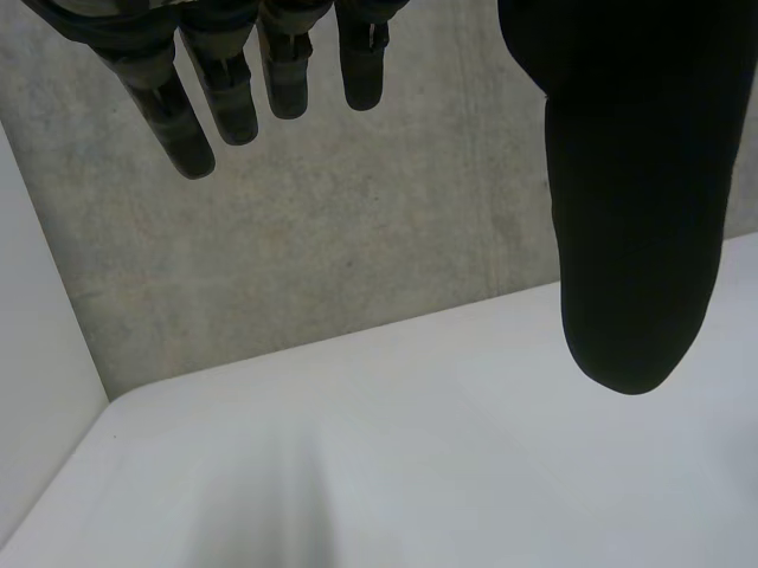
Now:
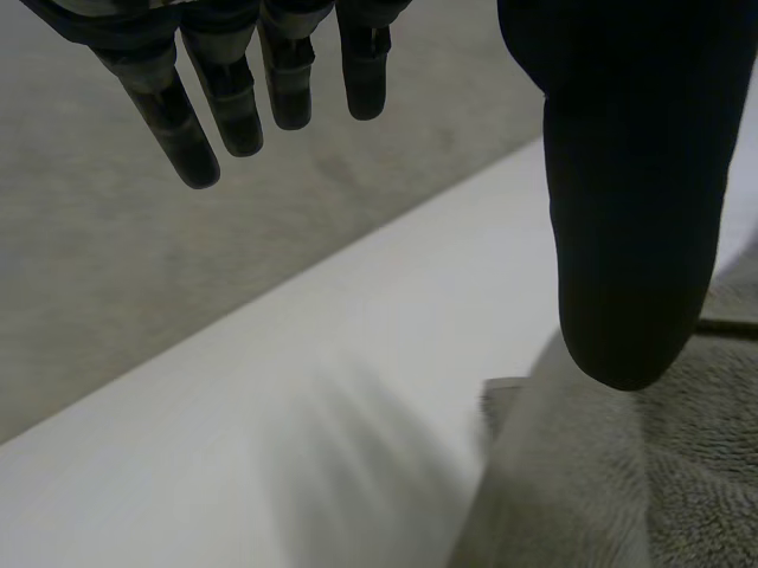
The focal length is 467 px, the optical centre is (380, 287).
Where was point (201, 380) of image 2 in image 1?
[352, 376]
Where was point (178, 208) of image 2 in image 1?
[368, 224]
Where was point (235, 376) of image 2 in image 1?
[385, 382]
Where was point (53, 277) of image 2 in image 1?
[255, 253]
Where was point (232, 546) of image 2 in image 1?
[390, 526]
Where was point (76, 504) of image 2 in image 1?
[242, 447]
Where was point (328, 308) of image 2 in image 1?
[477, 347]
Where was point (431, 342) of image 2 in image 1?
[585, 406]
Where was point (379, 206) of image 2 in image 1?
[535, 269]
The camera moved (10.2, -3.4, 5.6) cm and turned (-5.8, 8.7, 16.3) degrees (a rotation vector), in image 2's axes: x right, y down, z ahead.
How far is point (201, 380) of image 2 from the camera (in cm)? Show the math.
In image 1: (352, 376)
Lens distortion: small
Without the rotation = (352, 376) rotated by (5.8, -8.7, -16.3) degrees = (301, 344)
Shift in x = 301 - 201 = 100 px
Pixels from centre = 301 - 380 = -79 px
Depth = (focal length · move right - pixels from centre · move ahead) / shift = (467 · 10.2 - (-79) · 5.6) / 100 = (4763.4 - (-442.4)) / 100 = 5205.8 / 100 = 52.1 cm
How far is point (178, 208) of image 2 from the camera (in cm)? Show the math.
In image 1: (368, 224)
Lens distortion: small
Without the rotation = (368, 224) rotated by (5.8, -8.7, -16.3) degrees = (271, 190)
Shift in x = 271 - 178 = 93 px
Pixels from centre = 271 - 380 = -109 px
Depth = (focal length · move right - pixels from centre · move ahead) / shift = (467 · 10.2 - (-109) · 5.6) / 93 = (4763.4 - (-610.4)) / 93 = 5373.8 / 93 = 57.8 cm
